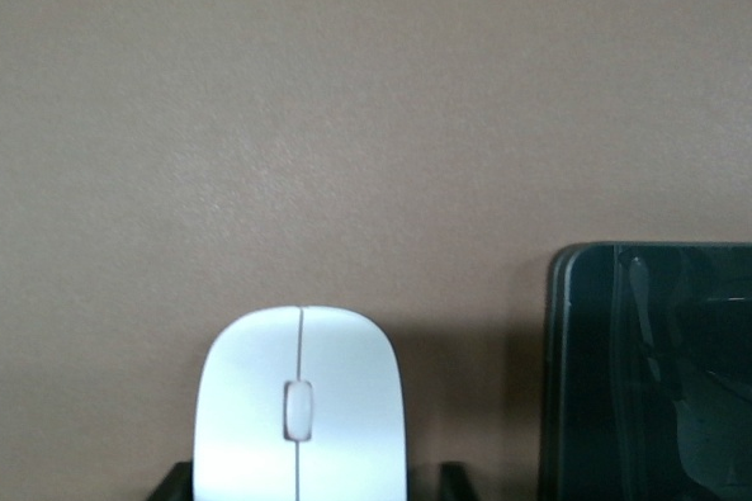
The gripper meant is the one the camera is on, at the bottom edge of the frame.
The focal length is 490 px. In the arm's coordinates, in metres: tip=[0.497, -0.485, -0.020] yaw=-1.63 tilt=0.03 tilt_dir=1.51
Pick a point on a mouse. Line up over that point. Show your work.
Mouse: pixel (298, 444)
Spot straight below the gripper: (319, 483)
Gap right in the picture ≈ -0.002 m
Gap up in the picture ≈ 0.025 m
Picture right, in the arm's axes = (cos(yaw), sin(yaw)) = (cos(-1.63), sin(-1.63)) = (-0.059, -0.998)
Picture up, in the arm's axes = (-sin(yaw), cos(yaw)) = (0.998, -0.059)
Move = gap right × picture right + gap up × picture up = -0.002 × (-0.059, -0.998) + 0.025 × (0.998, -0.059) = (0.025, 0.001) m
New position = tip + move = (0.497, -0.485) + (0.025, 0.001) = (0.522, -0.484) m
Distance to move = √(0.025² + 0.001²) = 0.025 m
Lined up already (within 0.02 m)? 0.025 ≥ 0.02, so no
